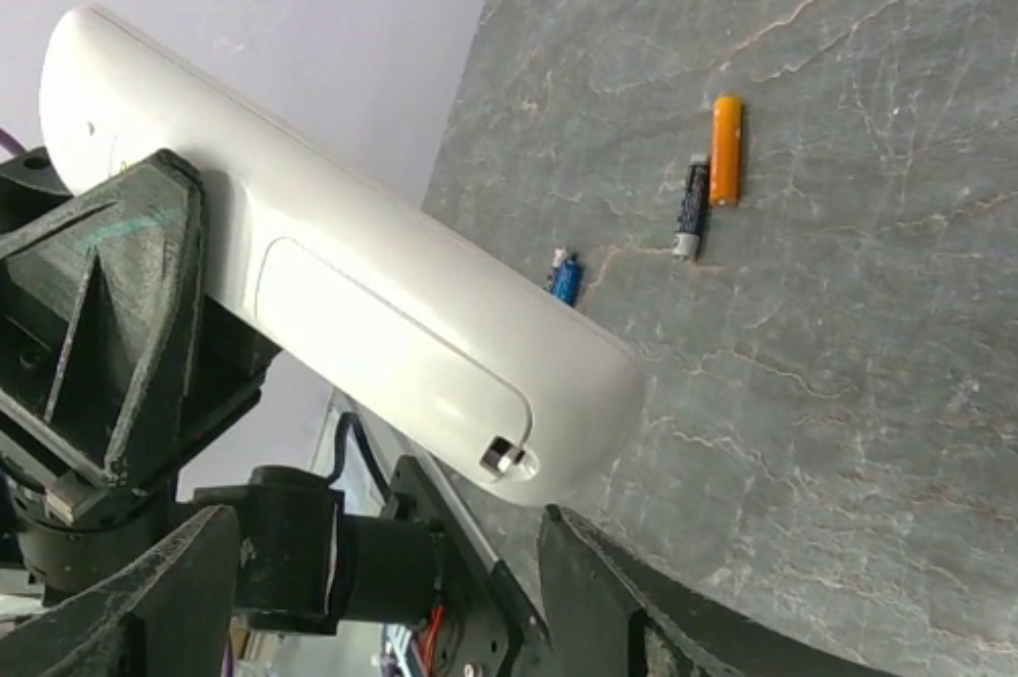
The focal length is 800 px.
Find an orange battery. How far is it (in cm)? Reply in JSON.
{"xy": [729, 109], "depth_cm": 31.0}
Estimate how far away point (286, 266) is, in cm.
15.3
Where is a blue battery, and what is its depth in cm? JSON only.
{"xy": [566, 270], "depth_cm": 40.4}
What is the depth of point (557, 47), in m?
0.463
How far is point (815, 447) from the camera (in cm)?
25.9
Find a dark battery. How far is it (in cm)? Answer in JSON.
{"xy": [692, 219], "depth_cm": 32.1}
